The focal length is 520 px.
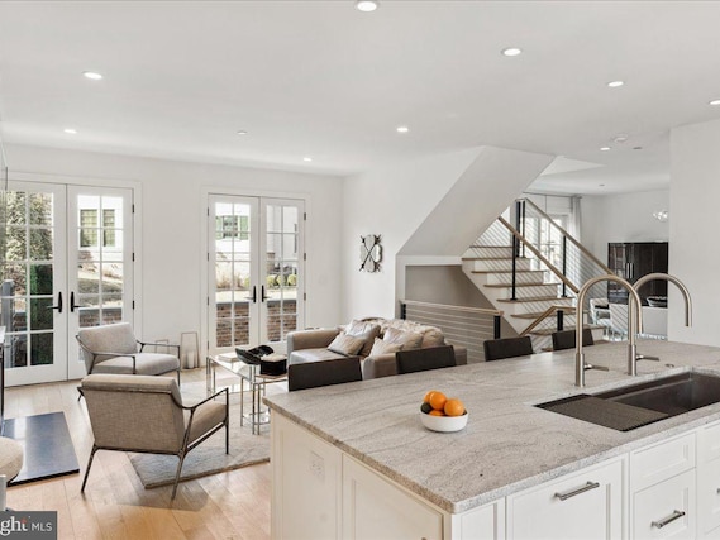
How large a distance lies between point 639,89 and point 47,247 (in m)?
6.10

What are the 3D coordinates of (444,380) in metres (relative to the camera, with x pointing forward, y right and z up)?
(2.52, 0.41, -0.54)

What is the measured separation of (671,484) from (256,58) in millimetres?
3011

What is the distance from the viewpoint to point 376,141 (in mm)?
5337

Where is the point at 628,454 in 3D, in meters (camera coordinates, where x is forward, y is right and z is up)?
(1.68, 0.88, -0.61)

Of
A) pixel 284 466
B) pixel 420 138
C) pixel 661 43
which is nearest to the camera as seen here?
pixel 284 466

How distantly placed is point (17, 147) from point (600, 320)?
347 inches

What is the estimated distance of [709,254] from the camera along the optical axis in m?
4.43

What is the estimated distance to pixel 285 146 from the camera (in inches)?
224

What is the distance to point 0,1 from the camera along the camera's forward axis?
2536 mm

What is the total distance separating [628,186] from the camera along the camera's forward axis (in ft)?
29.7

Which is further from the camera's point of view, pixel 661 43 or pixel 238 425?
pixel 238 425

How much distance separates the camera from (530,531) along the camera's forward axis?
4.74ft

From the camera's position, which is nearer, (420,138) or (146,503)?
(146,503)

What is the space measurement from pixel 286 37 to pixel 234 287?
471 cm

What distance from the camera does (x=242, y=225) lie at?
718 cm

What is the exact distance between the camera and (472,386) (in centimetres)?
239

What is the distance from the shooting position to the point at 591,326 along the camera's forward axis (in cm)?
686

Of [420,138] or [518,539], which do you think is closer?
[518,539]

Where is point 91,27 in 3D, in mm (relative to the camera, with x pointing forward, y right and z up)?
(2781, -1413, 1281)

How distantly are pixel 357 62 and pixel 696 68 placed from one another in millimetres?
2147

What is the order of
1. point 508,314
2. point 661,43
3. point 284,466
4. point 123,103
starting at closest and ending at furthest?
point 284,466, point 661,43, point 123,103, point 508,314

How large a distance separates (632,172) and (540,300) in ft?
7.63
